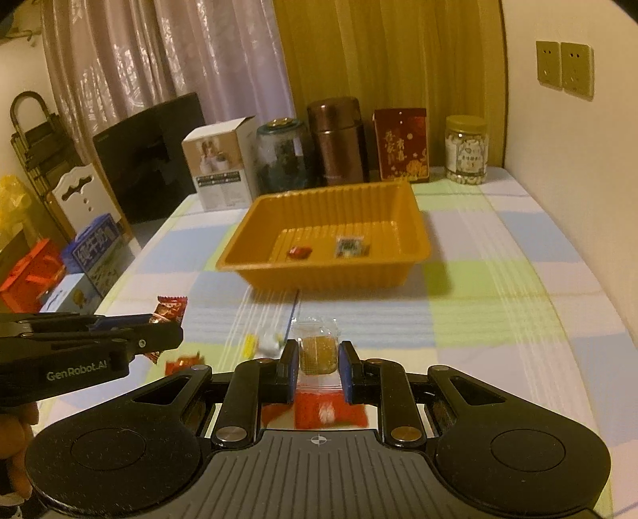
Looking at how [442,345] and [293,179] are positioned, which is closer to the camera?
[442,345]

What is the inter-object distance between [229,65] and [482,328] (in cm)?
156.4

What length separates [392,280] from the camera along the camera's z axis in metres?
0.370

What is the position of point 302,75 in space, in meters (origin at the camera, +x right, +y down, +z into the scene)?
(-0.038, -0.434, 0.541)

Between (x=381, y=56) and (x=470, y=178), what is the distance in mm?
323

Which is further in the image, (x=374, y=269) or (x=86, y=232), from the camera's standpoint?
(x=86, y=232)

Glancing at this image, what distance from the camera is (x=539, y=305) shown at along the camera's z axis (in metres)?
0.304

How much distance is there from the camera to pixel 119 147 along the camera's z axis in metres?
0.735

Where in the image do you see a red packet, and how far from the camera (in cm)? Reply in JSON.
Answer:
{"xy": [329, 411], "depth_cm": 24.2}

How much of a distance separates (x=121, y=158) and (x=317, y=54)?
698 mm

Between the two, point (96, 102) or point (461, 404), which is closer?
point (461, 404)

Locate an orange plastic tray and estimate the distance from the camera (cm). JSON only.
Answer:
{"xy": [335, 202], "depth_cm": 49.3}

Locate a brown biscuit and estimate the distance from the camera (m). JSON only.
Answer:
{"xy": [318, 349], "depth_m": 0.131}

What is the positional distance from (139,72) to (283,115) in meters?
0.908

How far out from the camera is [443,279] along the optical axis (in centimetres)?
37.4

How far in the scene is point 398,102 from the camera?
22.03 inches

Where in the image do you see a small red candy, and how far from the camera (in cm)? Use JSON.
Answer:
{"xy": [299, 252], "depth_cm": 45.1}

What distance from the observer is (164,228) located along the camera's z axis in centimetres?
63.4

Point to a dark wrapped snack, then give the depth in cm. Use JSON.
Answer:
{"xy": [350, 246], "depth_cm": 42.0}

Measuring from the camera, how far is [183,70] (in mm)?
1179

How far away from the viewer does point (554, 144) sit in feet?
1.230

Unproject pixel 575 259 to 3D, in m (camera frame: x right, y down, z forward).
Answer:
(0.406, -0.026, 0.342)
